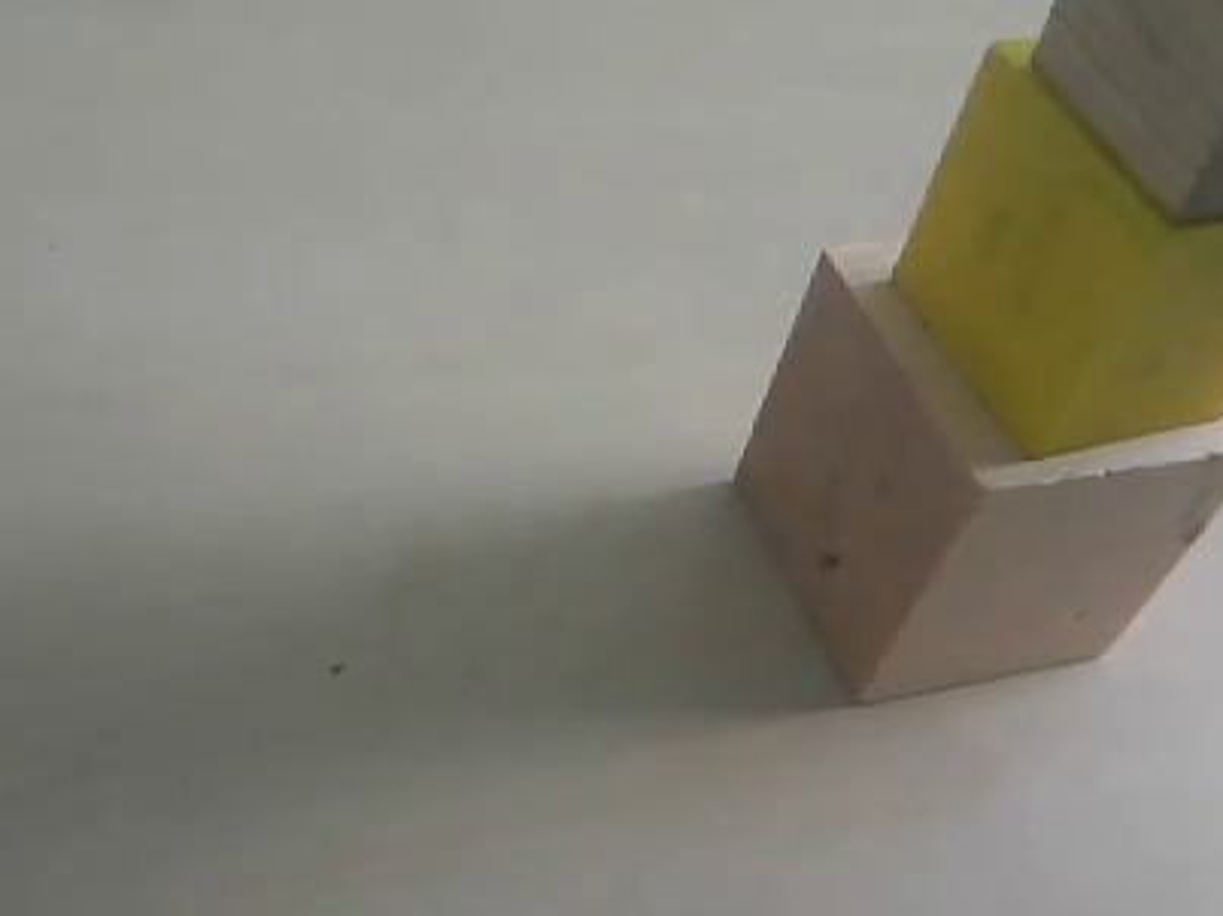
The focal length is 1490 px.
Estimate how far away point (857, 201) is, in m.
0.500
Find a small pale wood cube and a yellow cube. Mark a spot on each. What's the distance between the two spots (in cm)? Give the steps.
Small pale wood cube: pixel (942, 559), depth ~ 32.6 cm
Yellow cube: pixel (1106, 319), depth ~ 29.1 cm
Offset in the image plane ~ 5.1 cm
Depth offset = 32.6 - 29.1 = 3.5 cm
Distance = sqrt(offset in the image plane**2 + depth offset**2) = sqrt(5.1**2 + 3.5**2) = 6.2 cm
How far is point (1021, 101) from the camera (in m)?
0.296
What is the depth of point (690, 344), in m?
0.434
